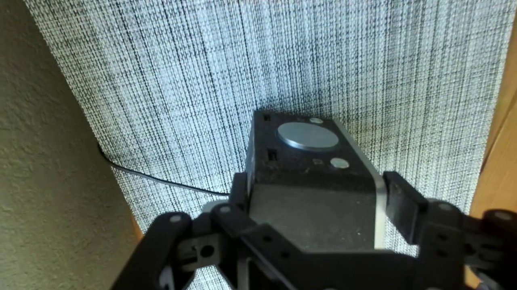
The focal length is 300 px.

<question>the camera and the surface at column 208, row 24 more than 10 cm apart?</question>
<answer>Yes.</answer>
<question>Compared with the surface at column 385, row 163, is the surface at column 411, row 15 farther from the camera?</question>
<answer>No.</answer>
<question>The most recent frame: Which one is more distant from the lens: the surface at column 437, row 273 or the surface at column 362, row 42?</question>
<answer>The surface at column 362, row 42.</answer>
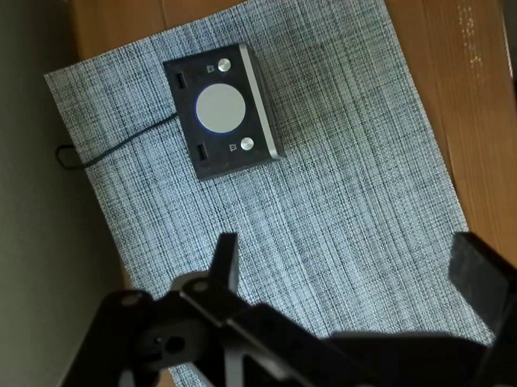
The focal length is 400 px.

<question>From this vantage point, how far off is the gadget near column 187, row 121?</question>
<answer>Around 32.0 cm.</answer>
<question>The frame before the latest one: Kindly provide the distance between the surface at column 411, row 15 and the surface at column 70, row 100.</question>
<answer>Around 33.4 cm.</answer>
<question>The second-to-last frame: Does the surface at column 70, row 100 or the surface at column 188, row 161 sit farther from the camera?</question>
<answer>The surface at column 70, row 100.</answer>
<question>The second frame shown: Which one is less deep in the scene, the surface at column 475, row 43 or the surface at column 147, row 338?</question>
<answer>The surface at column 147, row 338.</answer>
